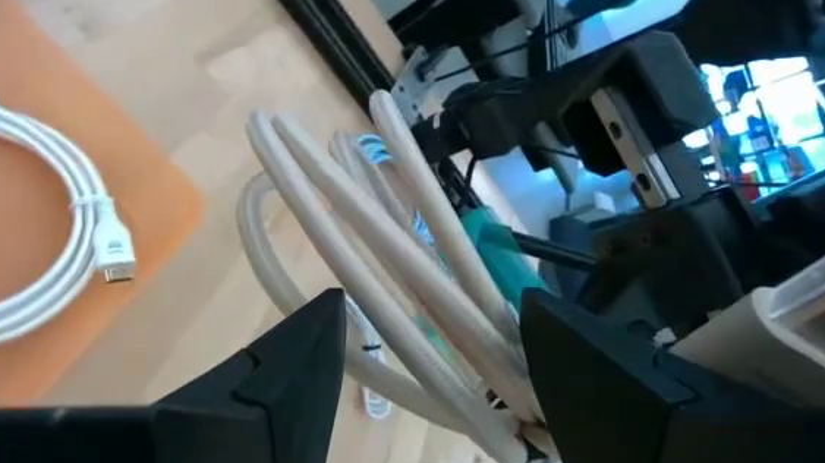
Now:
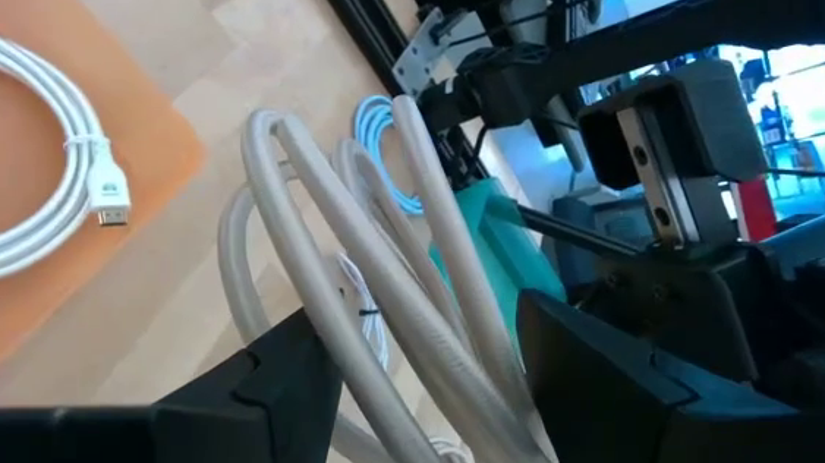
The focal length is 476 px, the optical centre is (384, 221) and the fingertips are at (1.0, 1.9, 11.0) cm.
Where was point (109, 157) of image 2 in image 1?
[113, 215]
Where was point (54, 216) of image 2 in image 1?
[62, 276]
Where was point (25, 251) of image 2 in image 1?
[35, 312]
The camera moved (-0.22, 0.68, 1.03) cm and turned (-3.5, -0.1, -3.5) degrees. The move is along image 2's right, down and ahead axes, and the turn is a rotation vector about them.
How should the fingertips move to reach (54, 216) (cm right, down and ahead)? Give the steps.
In image 1: (62, 276)
Lens distortion: small, but the parallax is too slight for a reliable depth
Depth ≈ 25.9 cm
Right of the camera ≈ -18.2 cm
Down from the camera ≈ -0.3 cm
From the fingertips = (right, down, depth) − fingertips = (-18.2, -0.3, 25.9) − (1.0, 1.9, 11.0) = (-19.2, -2.2, 14.9) cm
Between the fingers? no
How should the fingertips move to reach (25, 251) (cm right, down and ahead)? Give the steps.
In image 1: (35, 312)
Lens distortion: small
Corrected for the turn = (35, 312) rotated by (3.5, 0.1, 3.5) degrees = (35, 261)
Shift in x = 35 − 25 = 10 px
Pixels from centre = 35 − 384 = -349 px
Depth = (focal length × move right − pixels from centre × move ahead) ÷ shift = (476 × (-0.22) − (-349) × 1.03) ÷ 10 = (-104.72 − (-359.47)) ÷ 10 = 254.75 ÷ 10 = 25.5 cm
Right of the camera ≈ -19.5 cm
Down from the camera ≈ 1.6 cm
From the fingertips = (right, down, depth) − fingertips = (-19.5, 1.6, 25.5) − (1.0, 1.9, 11.0) = (-20.5, -0.3, 14.5) cm
Between the fingers? no
